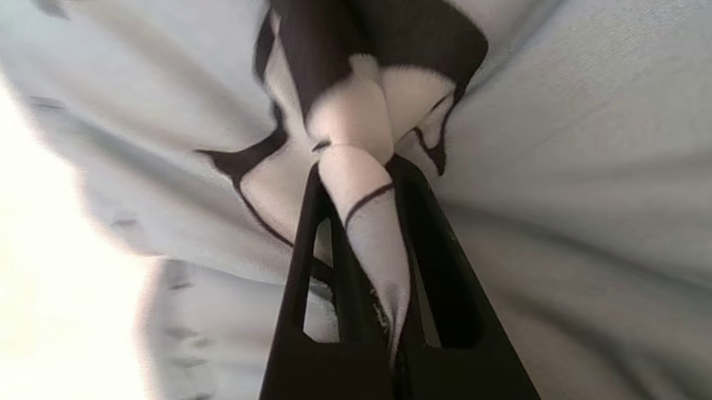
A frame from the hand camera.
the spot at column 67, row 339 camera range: 341 mm.
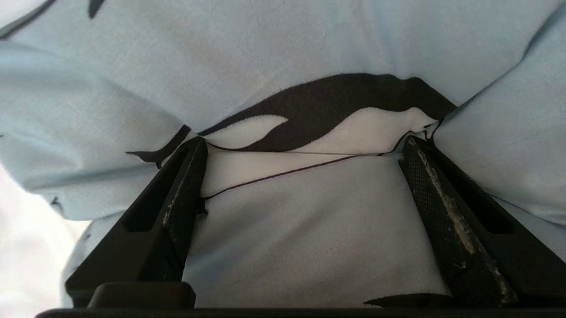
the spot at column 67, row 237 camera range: 140 mm.
